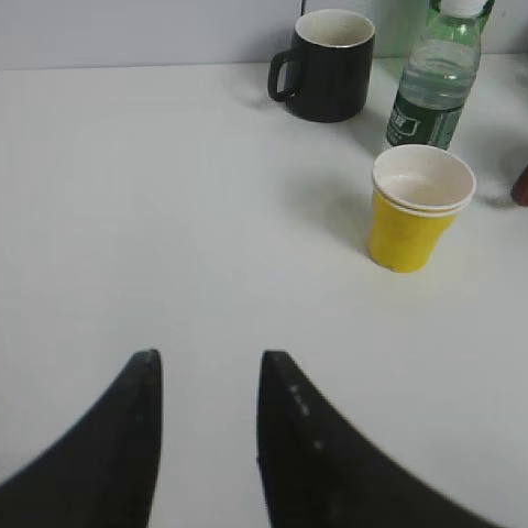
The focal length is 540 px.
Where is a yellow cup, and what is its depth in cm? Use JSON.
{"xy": [418, 208], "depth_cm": 38.3}
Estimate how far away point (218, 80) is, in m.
0.652
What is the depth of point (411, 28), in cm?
65.7
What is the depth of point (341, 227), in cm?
47.5
